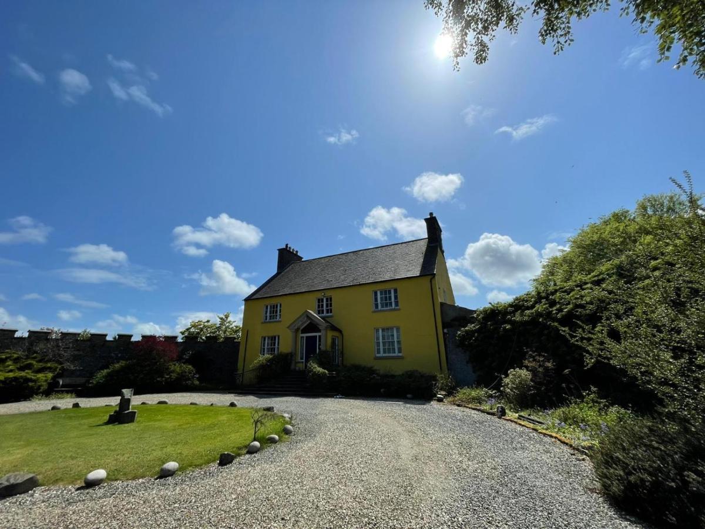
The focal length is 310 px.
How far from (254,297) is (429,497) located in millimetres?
22012

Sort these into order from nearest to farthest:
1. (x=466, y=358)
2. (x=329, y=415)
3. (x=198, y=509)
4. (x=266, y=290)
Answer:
1. (x=198, y=509)
2. (x=329, y=415)
3. (x=466, y=358)
4. (x=266, y=290)

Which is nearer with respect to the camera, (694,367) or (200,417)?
(694,367)

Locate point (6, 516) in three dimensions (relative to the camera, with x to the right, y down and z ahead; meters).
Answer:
(-4.33, 3.15, 3.87)

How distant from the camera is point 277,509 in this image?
383 centimetres

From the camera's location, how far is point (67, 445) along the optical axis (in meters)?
6.60

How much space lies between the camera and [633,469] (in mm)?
3781

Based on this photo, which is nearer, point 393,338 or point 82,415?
point 82,415

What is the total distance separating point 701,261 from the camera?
434 centimetres

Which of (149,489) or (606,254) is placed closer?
(149,489)

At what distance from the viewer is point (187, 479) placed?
4.81 meters

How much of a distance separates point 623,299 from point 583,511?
3914mm

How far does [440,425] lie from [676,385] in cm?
483

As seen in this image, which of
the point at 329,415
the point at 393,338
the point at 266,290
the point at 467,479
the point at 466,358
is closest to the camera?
the point at 467,479

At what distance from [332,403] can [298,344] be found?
29.4ft

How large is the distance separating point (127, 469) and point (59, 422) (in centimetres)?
647

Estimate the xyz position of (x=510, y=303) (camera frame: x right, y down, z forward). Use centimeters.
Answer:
(712, 176, 1397)

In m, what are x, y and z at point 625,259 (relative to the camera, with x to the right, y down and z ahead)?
(6.75, -0.12, 7.66)

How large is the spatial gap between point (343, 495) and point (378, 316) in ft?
50.2

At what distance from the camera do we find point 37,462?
557cm

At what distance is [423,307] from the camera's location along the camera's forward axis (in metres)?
18.2

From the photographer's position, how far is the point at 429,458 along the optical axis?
5641 mm

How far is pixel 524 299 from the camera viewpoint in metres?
13.5
